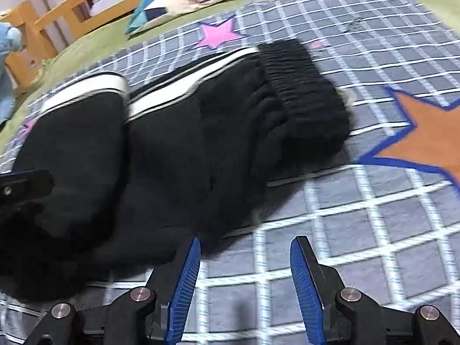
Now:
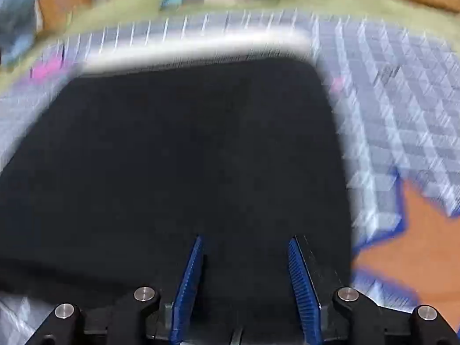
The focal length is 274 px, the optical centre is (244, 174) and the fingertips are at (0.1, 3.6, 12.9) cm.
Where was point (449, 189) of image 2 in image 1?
[435, 90]
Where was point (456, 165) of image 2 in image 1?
[435, 74]
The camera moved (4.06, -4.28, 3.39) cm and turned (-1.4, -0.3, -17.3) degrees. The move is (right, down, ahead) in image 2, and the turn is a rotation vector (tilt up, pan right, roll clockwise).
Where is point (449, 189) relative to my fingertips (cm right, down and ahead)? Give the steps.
Match in image 1: (435, 90)
Lens distortion: too large to triangulate
Depth by eye ≈ 19.9 cm
Right of the camera ≈ 18.8 cm
Down from the camera ≈ 1.4 cm
From the fingertips = (right, down, depth) − fingertips = (18.8, 1.4, 19.9) − (0.1, 3.6, 12.9) = (18.7, -2.2, 7.0) cm
If I closed now, would that point be between the fingertips? no
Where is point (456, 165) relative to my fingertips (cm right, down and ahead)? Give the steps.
Match in image 1: (435, 74)
Lens distortion: too large to triangulate
Depth by eye ≈ 21.7 cm
Right of the camera ≈ 21.6 cm
Down from the camera ≈ -0.9 cm
From the fingertips = (right, down, depth) − fingertips = (21.6, -0.9, 21.7) − (0.1, 3.6, 12.9) = (21.5, -4.5, 8.8) cm
If I closed now, would that point be between the fingertips? no
